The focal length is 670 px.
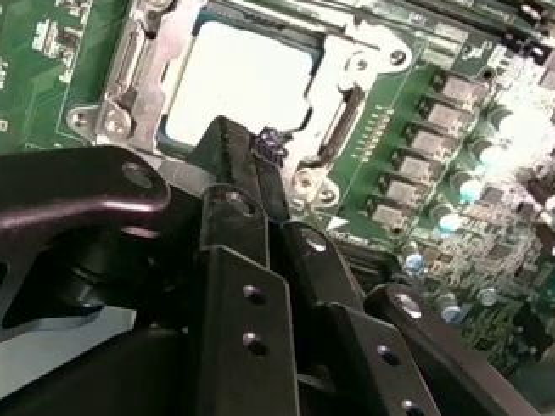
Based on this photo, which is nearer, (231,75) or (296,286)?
(296,286)

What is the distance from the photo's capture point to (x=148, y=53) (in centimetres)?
21.1

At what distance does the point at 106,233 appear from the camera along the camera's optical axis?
0.334 feet

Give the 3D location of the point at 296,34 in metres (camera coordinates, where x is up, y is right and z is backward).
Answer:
(0.056, 0.006, -0.218)

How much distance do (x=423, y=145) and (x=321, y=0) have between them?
0.204ft

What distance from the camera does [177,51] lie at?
21.0 cm

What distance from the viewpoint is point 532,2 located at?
0.22m

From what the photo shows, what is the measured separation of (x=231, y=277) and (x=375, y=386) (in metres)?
0.02

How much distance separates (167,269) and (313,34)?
0.429ft

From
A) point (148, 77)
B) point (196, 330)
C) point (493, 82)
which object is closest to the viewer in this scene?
point (196, 330)

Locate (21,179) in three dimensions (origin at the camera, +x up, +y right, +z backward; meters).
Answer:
(0.004, -0.036, -0.091)

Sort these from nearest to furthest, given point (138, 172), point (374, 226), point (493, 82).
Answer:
point (138, 172), point (493, 82), point (374, 226)

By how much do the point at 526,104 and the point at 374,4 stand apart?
68mm

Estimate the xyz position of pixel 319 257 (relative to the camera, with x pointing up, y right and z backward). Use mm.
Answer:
(-9, 7, -124)

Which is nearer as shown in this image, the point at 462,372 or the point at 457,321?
the point at 462,372

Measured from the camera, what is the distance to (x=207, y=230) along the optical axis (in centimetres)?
11.0

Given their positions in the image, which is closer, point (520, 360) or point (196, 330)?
point (196, 330)

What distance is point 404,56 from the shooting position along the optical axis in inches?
9.01

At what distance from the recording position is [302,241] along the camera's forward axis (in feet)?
0.41

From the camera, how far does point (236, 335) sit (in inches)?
3.34

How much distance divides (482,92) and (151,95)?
11.3 centimetres

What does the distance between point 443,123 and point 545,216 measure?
0.06m

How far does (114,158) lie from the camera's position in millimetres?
109
